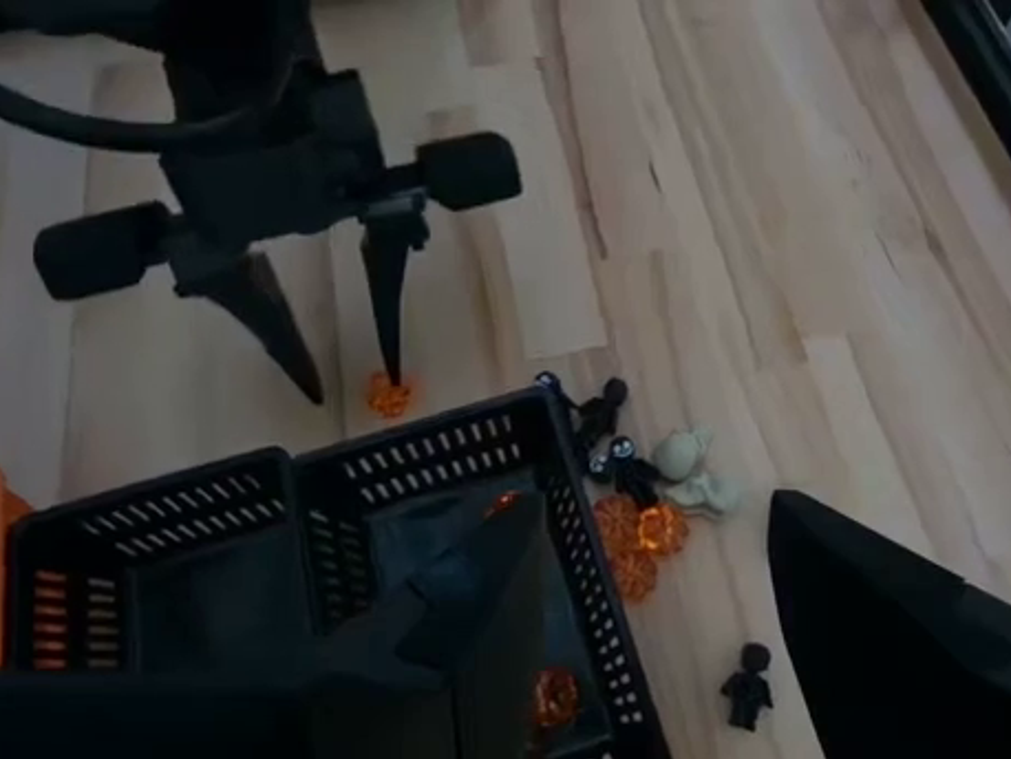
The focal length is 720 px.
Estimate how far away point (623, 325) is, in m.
0.373
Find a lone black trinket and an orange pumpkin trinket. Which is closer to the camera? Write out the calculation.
Lone black trinket: pixel (749, 689), depth ≈ 29.5 cm
Orange pumpkin trinket: pixel (391, 398), depth ≈ 35.7 cm
Depths: 29.5 < 35.7
Answer: lone black trinket
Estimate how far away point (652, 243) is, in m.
0.393
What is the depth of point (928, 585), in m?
0.074
